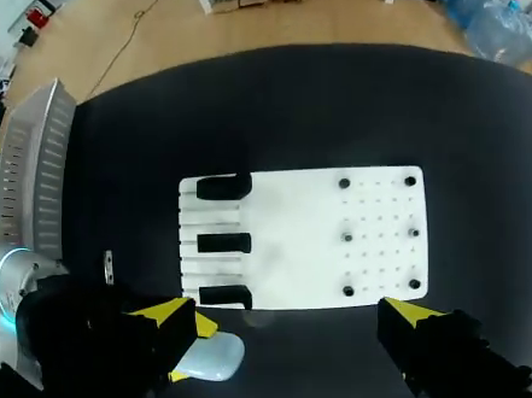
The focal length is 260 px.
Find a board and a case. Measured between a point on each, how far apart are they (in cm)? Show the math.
Board: at (299, 233), depth ≈ 28.3 cm
Case: at (214, 356), depth ≈ 14.0 cm
Difference across the image ≈ 9.0 cm
Depth difference = 28.3 − 14.0 = 14.3 cm
Distance = √(difference across the image² + depth difference²) = √(9.0² + 14.3²) = 16.9 cm
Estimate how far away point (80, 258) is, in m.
0.30
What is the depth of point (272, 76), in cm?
30.7
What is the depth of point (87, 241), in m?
0.30
